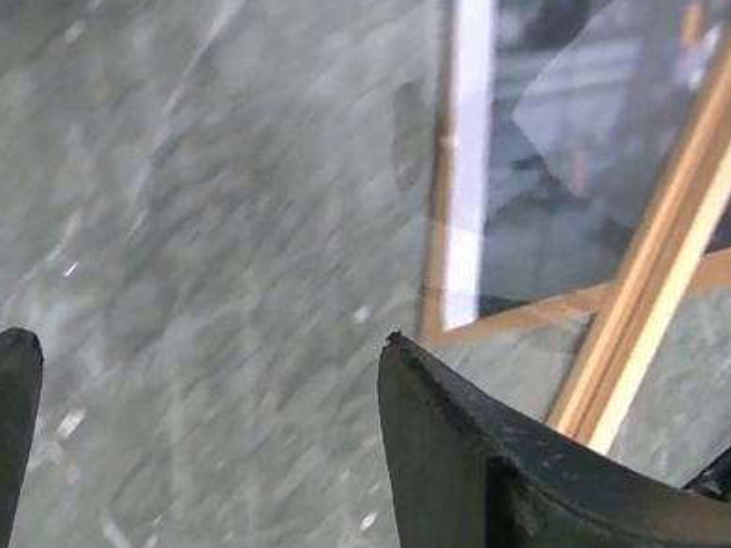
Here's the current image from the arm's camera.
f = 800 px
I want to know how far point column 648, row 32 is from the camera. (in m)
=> about 0.335 m
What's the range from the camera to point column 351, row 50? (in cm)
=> about 26.3 cm
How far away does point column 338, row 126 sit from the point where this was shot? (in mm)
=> about 269 mm
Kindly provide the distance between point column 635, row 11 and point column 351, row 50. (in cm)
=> about 12.9 cm
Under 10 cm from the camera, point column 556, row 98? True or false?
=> false
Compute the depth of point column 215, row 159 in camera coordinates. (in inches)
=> about 9.7 in
